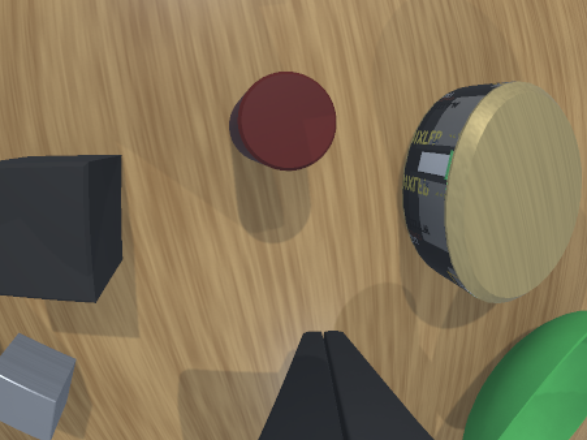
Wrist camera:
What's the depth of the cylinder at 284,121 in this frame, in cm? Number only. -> 8
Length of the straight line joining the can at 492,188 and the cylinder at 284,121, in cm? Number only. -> 7
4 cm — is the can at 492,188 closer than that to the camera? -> No
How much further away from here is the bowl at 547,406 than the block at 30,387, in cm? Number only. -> 10
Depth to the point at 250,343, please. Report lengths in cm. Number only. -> 13
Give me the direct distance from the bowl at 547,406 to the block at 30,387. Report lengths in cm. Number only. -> 32
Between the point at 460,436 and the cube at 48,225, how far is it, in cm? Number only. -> 26
